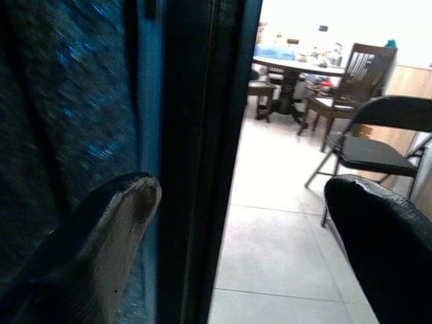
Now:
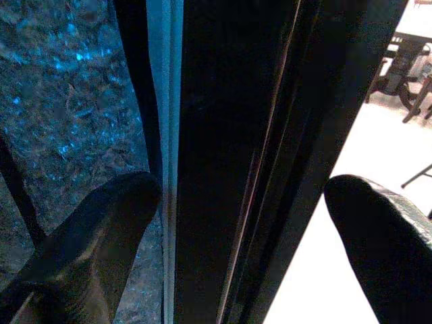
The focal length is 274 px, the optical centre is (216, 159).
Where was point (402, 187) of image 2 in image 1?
[306, 186]
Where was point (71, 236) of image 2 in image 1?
on the gripper
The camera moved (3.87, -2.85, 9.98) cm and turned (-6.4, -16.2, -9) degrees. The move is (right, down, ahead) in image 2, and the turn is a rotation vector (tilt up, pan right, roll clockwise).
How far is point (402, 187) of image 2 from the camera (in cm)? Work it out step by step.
In image 1: (306, 186)
Lens distortion: small
Corrected for the turn = (306, 186) rotated by (6.4, 16.2, 9) degrees = (398, 179)
Parallax in y = 179 - 187 = -8 px, too small to triangulate
Depth ~ 120.8 cm
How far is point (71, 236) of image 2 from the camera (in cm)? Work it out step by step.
In image 1: it moves with the camera, so can't triangulate
Depth ~ 6.1 cm
